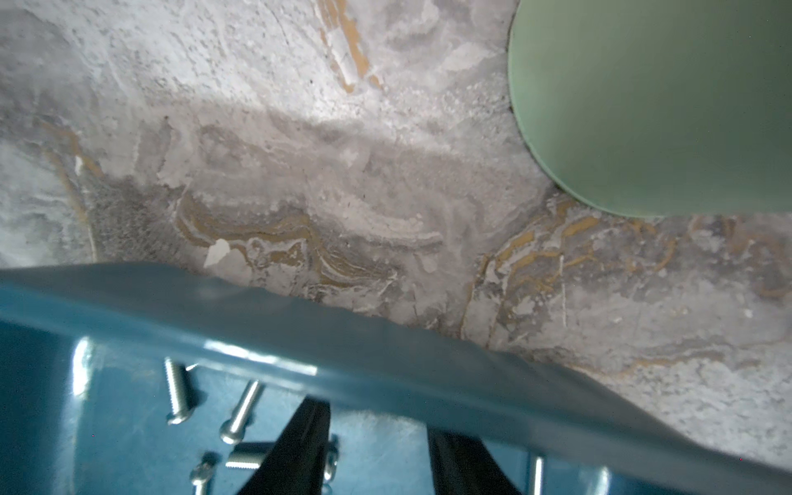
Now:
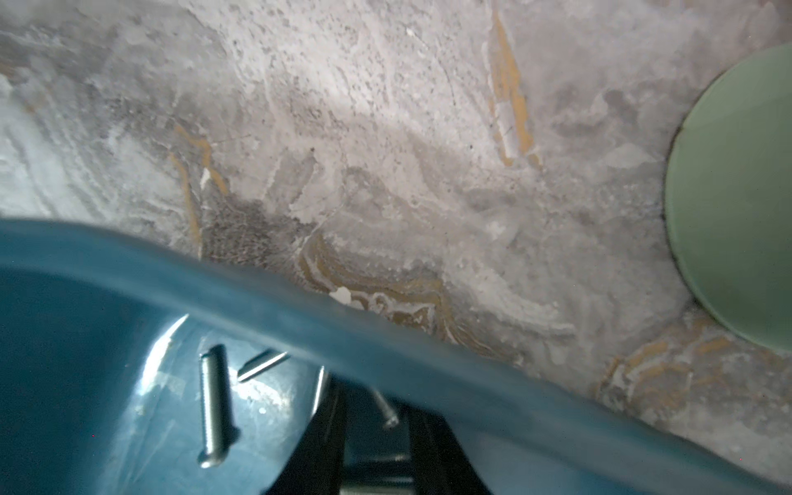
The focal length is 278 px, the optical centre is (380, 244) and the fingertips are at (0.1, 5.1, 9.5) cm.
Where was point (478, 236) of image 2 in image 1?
[334, 166]
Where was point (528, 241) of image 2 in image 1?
[382, 161]
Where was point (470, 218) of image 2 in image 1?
[324, 151]
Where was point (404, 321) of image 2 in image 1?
[281, 259]
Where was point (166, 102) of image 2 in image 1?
[27, 102]
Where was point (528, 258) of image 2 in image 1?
[385, 177]
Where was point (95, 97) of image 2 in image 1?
out of view
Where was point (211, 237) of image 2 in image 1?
[96, 217]
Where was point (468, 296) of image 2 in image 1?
[335, 225]
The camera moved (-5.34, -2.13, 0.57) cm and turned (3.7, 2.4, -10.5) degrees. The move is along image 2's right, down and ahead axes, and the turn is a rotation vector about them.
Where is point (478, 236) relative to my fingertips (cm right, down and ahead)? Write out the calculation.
Match in image 1: (334, 166)
Lens distortion: small
Without the rotation = (334, 166) rotated by (-3.7, -2.4, 10.5) degrees = (336, 176)
Parallax in x = 336 - 478 = -142 px
Pixels from centre = 336 - 380 = -44 px
Depth = (focal length × move right - pixels from centre × move ahead) / parallax = (278 × (-5.34) - (-44) × 0.57) / (-142) = (-1484.52 - (-25.08)) / (-142) = -1459.44 / (-142) = 10.3 cm
Right of the camera = (x - centre x) × depth / focal length = (478 - 380) × 10.3 / 278 = 3.6 cm
Down from the camera = (y - centre y) × depth / focal length = (236 - 244) × 10.3 / 278 = -0.3 cm
Offset = (right, down, depth) - fingertips = (3.6, -0.3, 10.3) - (0.1, 5.1, 9.5) = (3.5, -5.4, 0.8) cm
If I closed now, would that point be between the fingertips? no
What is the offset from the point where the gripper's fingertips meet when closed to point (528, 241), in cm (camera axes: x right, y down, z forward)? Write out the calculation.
Match in image 1: (382, 161)
Lens distortion: small
Without the rotation = (382, 161) rotated by (-3.7, -2.4, 10.5) degrees = (384, 181)
Parallax in x = 384 - 528 = -144 px
Pixels from centre = 384 - 380 = 4 px
Depth = (focal length × move right - pixels from centre × move ahead) / parallax = (278 × (-5.34) - 4 × 0.57) / (-144) = (-1484.52 - 2.28) / (-144) = -1486.8 / (-144) = 10.3 cm
Right of the camera = (x - centre x) × depth / focal length = (528 - 380) × 10.3 / 278 = 5.5 cm
Down from the camera = (y - centre y) × depth / focal length = (241 - 244) × 10.3 / 278 = -0.1 cm
Offset = (right, down, depth) - fingertips = (5.5, -0.1, 10.3) - (0.1, 5.1, 9.5) = (5.4, -5.2, 0.8) cm
If I closed now, would that point be between the fingertips? no
